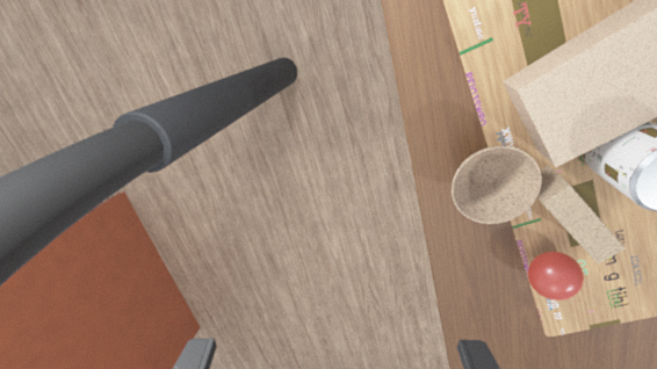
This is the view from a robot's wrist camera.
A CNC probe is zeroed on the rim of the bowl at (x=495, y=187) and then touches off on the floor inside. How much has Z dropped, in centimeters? 5.3 centimeters
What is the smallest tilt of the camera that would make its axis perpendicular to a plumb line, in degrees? 65°
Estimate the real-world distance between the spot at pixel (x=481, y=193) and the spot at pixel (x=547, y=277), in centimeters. 14.2 centimeters
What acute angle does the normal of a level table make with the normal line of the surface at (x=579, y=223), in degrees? 0°
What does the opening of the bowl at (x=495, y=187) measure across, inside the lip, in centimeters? 9.7 centimeters
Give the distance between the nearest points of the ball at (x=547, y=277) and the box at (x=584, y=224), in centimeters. 2.0 centimeters
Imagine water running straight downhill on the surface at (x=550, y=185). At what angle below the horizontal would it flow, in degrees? 90°
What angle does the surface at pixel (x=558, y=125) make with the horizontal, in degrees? 0°
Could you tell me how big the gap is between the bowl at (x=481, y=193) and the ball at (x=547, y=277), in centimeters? 9.5 centimeters
